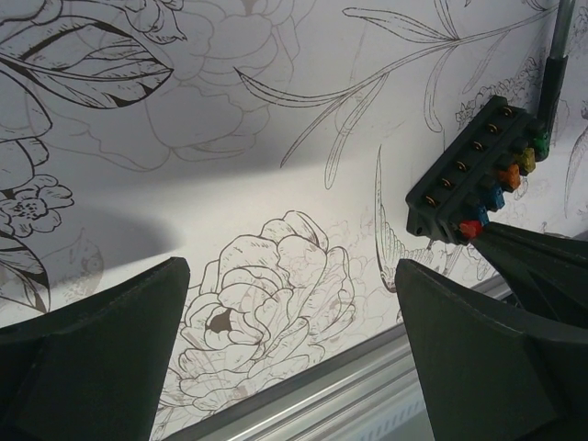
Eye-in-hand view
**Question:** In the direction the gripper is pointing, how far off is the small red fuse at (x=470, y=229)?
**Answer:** Roughly 54 millimeters

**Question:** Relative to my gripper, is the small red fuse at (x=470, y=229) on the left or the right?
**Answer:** Right

